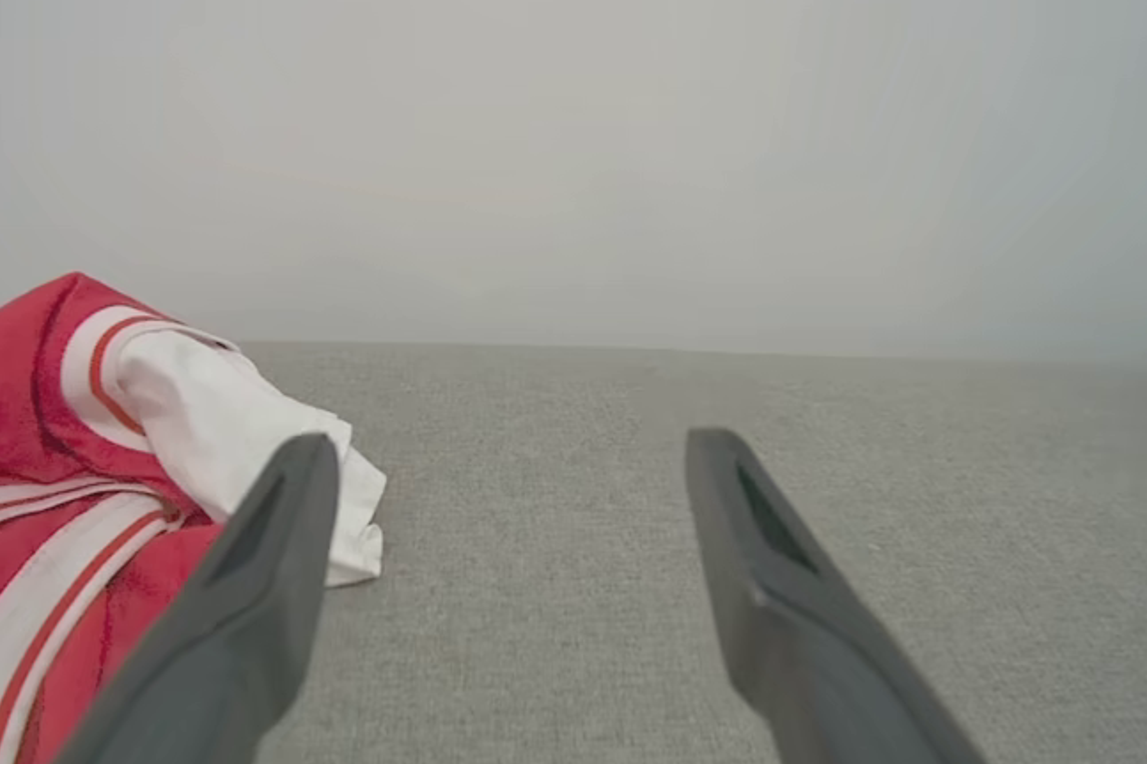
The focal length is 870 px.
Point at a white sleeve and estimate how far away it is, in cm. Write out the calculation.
Pixel: (217, 419)
Opposite edges: (214, 517), (290, 399)
Size in the image = √((290 − 214)² + (517 − 399)²) = 140 px
Actual size ≈ 4.5 cm
Distance = focal length × actual size / size in the image = 870 × 4.5 / 140 = 28.0 cm
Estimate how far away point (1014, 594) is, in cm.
29.6
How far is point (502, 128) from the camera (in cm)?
55.7
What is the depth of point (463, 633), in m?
0.278
